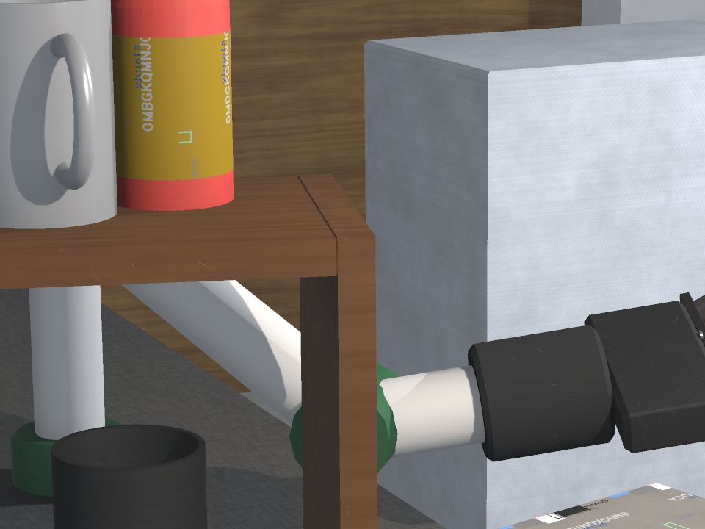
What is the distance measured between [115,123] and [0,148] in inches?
2.78

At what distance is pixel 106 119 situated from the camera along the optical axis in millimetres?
1102

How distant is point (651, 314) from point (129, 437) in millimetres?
334

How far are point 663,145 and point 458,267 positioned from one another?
0.777 feet

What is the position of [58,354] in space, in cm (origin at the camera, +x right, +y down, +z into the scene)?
(-17.8, 5.4, 141.3)

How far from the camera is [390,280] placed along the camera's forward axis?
246.9 cm

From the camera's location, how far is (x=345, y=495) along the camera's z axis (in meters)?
1.089

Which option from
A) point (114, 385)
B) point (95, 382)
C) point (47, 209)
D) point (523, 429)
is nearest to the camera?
point (47, 209)

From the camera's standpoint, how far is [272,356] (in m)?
1.291

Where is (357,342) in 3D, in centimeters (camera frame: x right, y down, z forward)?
(0.2, 3.6, 107.4)

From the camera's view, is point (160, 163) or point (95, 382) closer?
point (160, 163)

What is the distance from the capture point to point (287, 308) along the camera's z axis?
4.471m

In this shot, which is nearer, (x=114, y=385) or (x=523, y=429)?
(x=523, y=429)

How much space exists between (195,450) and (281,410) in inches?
6.25

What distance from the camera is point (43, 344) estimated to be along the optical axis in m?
1.416

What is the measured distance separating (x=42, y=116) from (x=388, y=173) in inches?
54.31

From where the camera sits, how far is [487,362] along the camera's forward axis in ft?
4.171

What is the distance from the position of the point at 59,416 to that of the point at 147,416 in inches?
7.18

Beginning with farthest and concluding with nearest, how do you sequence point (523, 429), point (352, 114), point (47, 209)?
point (352, 114)
point (523, 429)
point (47, 209)

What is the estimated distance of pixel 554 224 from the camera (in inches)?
89.85

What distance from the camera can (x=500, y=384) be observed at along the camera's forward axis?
126.4cm

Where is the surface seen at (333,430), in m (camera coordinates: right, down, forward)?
(-0.009, 0.079, 1.107)

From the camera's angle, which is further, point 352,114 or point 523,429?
point 352,114
